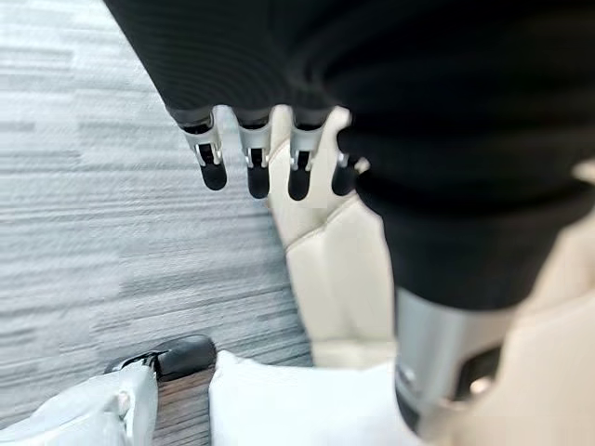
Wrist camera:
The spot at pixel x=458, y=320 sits 5.9 cm from the camera.
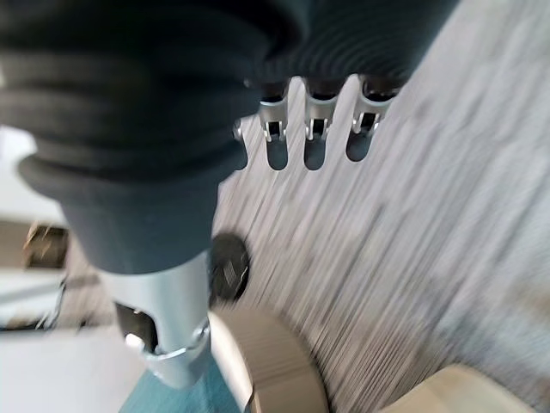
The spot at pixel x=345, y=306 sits 74.5 cm from the camera.
